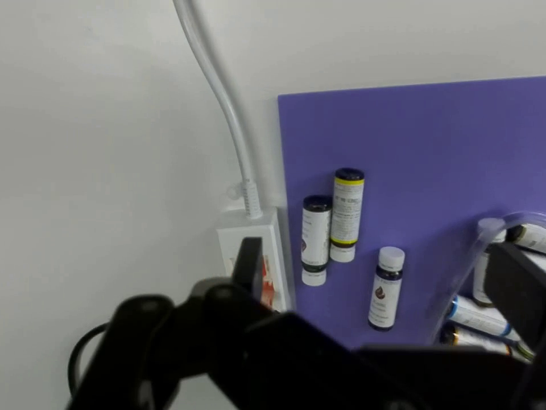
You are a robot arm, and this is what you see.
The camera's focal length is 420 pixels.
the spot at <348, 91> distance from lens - 0.325 m
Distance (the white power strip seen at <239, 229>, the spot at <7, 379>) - 0.348 m
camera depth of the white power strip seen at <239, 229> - 0.336 m
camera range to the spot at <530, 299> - 0.126 m
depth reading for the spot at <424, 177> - 0.343 m
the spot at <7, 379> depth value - 0.480 m
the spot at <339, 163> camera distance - 0.346 m
